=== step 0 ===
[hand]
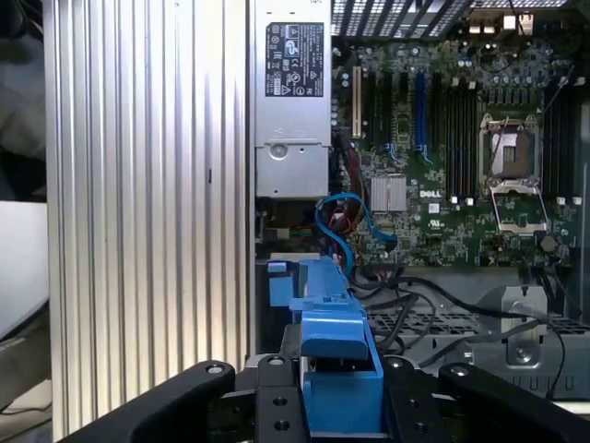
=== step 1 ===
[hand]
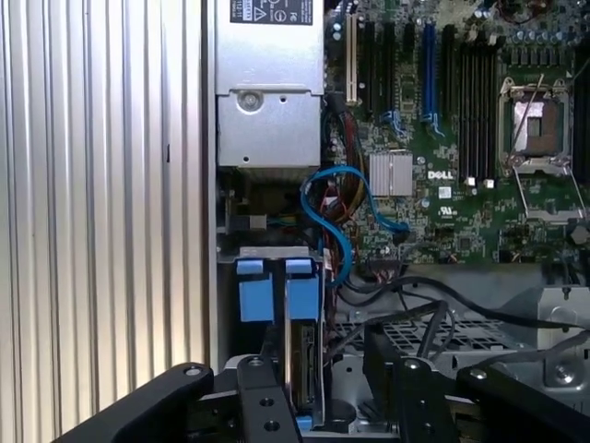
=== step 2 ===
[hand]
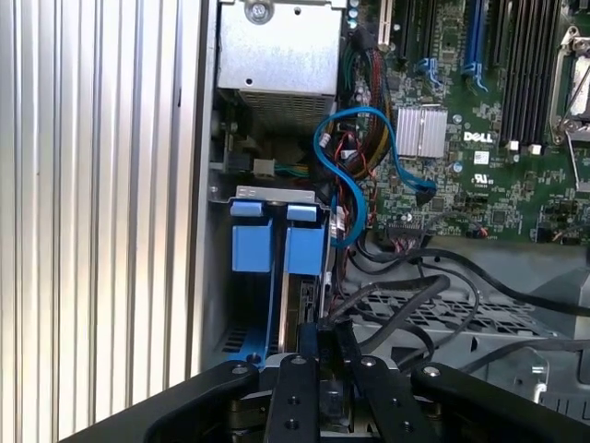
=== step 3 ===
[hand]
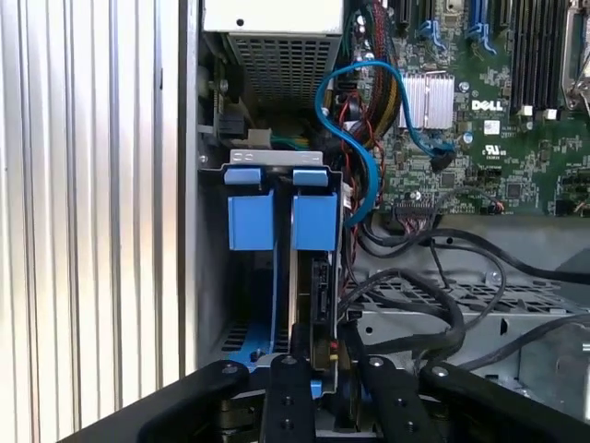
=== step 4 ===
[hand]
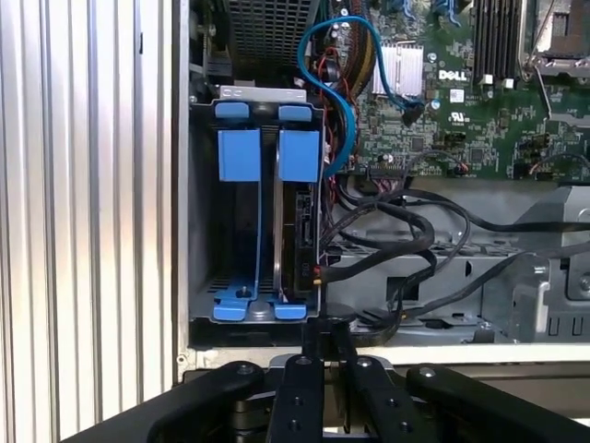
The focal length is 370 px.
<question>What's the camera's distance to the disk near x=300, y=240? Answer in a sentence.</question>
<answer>The disk near x=300, y=240 is at a depth of 0.198 metres.</answer>
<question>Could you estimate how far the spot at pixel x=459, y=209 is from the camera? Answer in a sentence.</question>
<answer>The spot at pixel x=459, y=209 sits 0.349 metres from the camera.</answer>
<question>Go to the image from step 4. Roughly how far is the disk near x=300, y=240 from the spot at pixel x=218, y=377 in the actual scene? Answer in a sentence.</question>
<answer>Between the disk near x=300, y=240 and the spot at pixel x=218, y=377, the distance is 0.109 metres.</answer>
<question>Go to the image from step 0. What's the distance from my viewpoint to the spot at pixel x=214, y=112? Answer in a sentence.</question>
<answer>The z-distance from the camera to the spot at pixel x=214, y=112 is 0.476 metres.</answer>
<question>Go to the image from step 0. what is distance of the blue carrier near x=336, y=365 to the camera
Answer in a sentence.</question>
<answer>Relative to the camera, the blue carrier near x=336, y=365 sits at a depth of 0.111 metres.</answer>
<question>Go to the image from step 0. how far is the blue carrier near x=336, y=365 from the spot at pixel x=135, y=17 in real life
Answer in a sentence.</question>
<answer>The real-world distance between the spot at pixel x=135, y=17 and the blue carrier near x=336, y=365 is approximately 0.527 metres.</answer>
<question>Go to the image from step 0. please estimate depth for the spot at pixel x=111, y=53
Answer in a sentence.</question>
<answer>The camera is separated from the spot at pixel x=111, y=53 by 0.470 metres.</answer>
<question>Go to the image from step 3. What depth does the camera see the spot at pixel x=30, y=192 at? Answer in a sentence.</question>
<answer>From where the picture was taken, the spot at pixel x=30, y=192 is about 0.322 metres away.</answer>
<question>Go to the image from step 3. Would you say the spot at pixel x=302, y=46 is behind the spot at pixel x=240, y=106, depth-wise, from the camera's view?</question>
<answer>Nope</answer>
